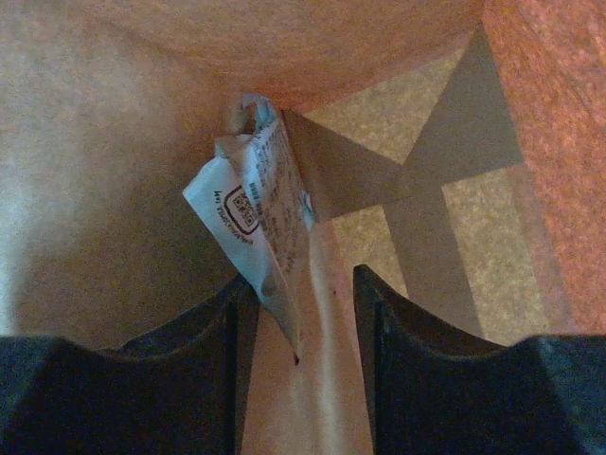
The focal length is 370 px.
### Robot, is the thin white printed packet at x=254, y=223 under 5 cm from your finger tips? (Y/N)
Y.

